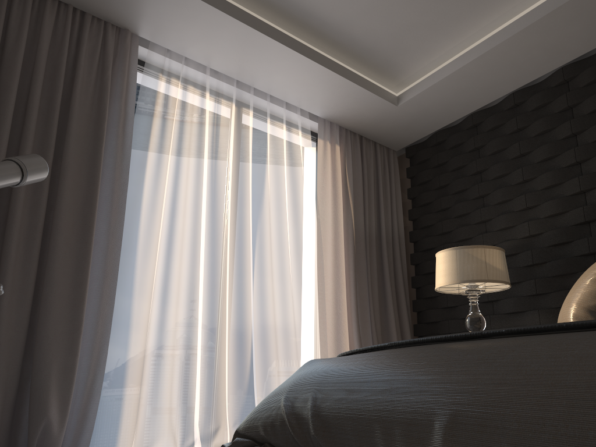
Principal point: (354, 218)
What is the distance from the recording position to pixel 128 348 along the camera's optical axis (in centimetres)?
271

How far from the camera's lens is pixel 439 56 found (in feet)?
12.1

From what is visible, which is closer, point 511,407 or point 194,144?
point 511,407

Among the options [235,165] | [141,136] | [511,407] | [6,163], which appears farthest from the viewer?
[235,165]

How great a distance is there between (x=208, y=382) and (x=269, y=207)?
1.22 metres

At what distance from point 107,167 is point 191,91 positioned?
32.2 inches

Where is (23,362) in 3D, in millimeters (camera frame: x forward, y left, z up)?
(2331, 1506, -658)

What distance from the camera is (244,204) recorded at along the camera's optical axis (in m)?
3.43

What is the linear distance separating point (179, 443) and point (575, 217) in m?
2.71

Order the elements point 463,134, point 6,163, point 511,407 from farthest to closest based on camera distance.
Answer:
point 463,134 → point 6,163 → point 511,407

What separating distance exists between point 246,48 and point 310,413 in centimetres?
254

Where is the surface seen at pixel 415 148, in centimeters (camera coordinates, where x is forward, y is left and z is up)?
(462, -56, 63)

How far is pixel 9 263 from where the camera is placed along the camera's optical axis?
2.29 m

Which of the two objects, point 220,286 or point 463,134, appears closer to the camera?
point 220,286

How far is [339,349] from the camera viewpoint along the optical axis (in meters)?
3.71

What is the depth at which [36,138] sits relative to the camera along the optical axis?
2580 millimetres

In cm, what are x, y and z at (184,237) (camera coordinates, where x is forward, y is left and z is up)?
(310, 103, -12)

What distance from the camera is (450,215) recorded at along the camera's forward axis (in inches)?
163

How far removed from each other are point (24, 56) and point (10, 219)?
0.91m

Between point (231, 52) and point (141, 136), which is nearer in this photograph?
point (141, 136)

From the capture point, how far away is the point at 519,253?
3.55 meters

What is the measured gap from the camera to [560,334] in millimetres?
1078

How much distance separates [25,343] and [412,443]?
2.03m
